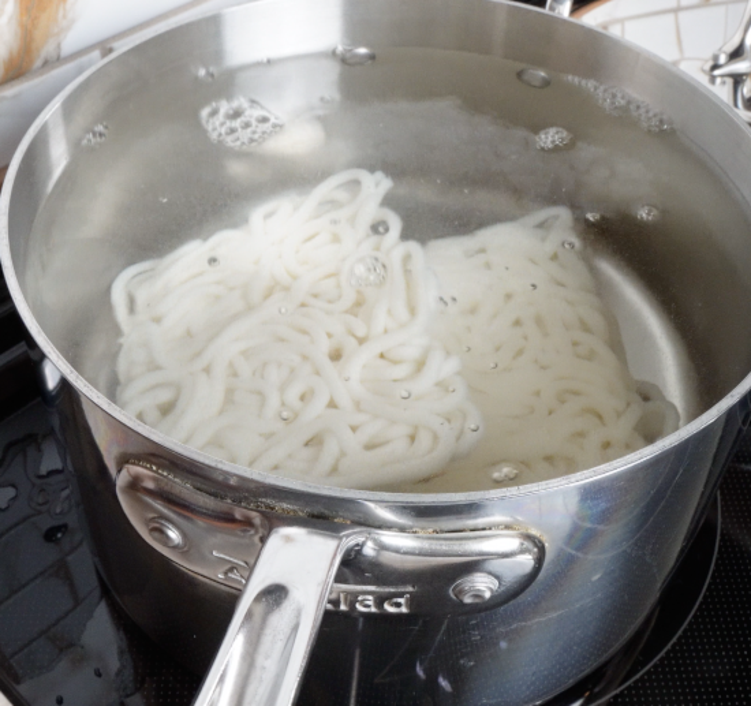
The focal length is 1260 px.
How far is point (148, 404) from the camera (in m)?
0.417
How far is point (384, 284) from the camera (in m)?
0.473
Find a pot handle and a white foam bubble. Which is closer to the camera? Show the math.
Pot handle: pixel (276, 620), depth: about 29.7 cm
White foam bubble: pixel (239, 122), depth: about 47.7 cm
Compare the depths: 29.7 < 47.7
Closer to the camera: pot handle
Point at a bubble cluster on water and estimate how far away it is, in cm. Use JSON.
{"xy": [624, 105], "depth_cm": 45.6}
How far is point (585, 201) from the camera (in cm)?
48.8
